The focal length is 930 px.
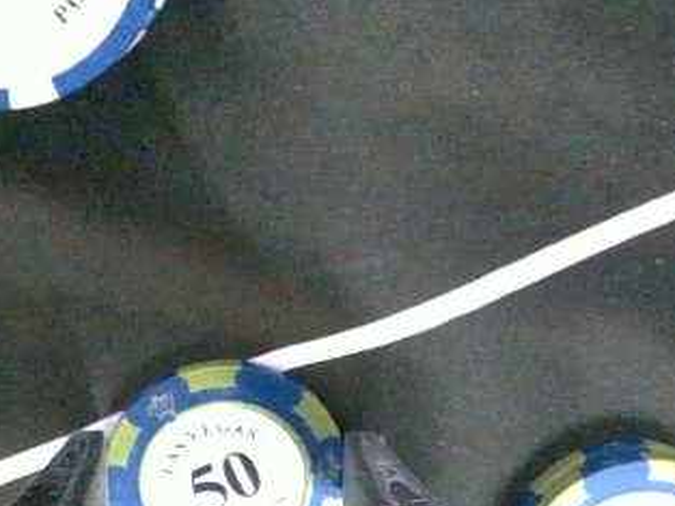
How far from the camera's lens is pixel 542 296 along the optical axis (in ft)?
0.497

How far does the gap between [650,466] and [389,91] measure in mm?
74

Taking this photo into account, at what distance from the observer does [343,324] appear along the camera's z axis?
5.83 inches

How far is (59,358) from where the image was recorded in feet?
0.469

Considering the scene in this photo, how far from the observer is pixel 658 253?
6.01 inches

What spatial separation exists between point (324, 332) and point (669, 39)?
0.067m

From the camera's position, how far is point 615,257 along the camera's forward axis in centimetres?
15.2

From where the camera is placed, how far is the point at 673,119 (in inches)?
5.84

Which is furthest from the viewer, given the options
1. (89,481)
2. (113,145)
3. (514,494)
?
(514,494)

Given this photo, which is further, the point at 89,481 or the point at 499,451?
the point at 499,451

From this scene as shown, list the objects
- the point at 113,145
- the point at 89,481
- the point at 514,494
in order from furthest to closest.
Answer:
the point at 514,494, the point at 113,145, the point at 89,481

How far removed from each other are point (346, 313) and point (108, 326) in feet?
0.123

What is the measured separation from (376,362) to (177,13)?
0.202 ft

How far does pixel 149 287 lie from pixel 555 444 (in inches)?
2.85

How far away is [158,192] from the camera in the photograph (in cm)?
14.0

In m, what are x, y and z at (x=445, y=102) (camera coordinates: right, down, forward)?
(0.016, -0.022, 0.143)

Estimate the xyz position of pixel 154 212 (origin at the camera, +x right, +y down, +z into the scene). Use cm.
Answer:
(-2.8, -0.6, 14.1)

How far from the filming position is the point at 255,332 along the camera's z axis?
0.146m

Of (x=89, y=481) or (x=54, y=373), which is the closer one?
(x=89, y=481)

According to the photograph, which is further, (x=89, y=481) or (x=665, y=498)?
(x=665, y=498)

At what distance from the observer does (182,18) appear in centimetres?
13.6

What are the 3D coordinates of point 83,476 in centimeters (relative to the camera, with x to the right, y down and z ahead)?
(-3.3, 2.9, 11.6)
